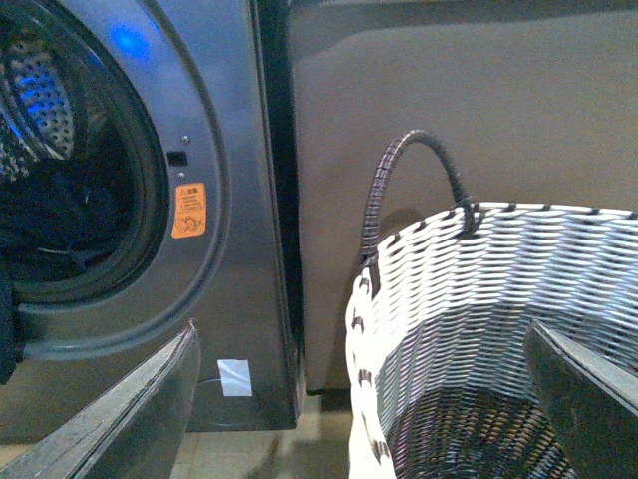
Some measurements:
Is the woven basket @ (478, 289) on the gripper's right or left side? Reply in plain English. The side of the gripper that the woven basket is on is the right.
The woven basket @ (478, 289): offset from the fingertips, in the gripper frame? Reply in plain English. The TCP reaches the woven basket @ (478, 289) after a tool-frame translation of 158 mm to the right, 180 mm down and 261 mm forward.
